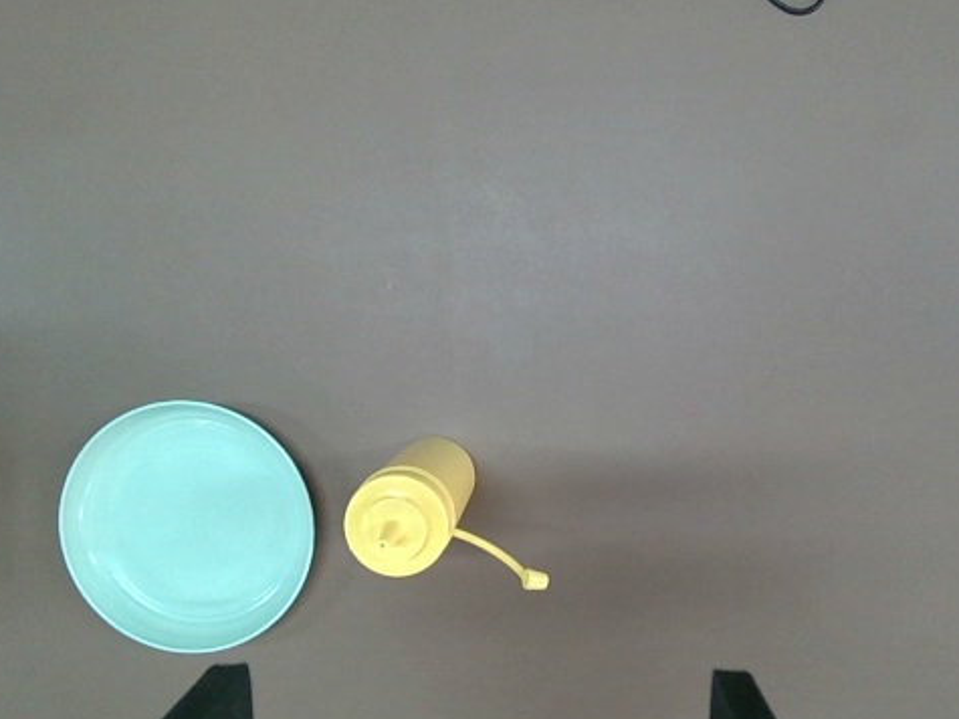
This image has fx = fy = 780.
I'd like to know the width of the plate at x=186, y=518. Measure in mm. roughly 197 mm
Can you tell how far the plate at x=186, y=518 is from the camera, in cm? roughly 61.6 cm
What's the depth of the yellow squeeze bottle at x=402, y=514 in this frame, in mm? roughly 447 mm
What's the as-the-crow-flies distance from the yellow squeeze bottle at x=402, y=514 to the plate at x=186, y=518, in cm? roughly 26.5 cm
